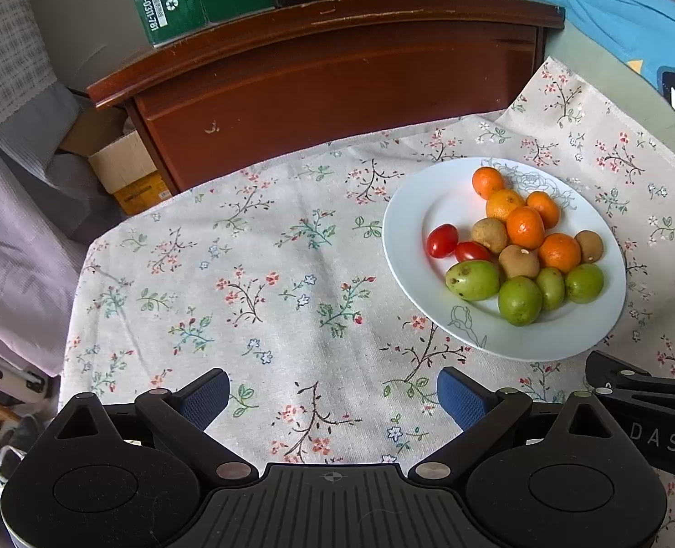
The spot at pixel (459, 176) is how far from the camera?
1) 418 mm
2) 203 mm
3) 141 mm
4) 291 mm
4)
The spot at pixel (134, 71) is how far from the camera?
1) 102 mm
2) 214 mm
2)
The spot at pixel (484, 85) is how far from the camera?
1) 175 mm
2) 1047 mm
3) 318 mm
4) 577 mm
3)
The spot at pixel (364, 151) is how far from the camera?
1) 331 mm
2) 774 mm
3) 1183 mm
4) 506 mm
1)
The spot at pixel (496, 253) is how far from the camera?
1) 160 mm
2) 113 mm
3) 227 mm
3)
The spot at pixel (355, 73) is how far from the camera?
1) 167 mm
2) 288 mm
2)
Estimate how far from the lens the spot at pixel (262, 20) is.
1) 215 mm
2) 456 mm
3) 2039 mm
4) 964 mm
1)
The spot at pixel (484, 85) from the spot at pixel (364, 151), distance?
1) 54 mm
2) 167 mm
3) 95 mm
2)
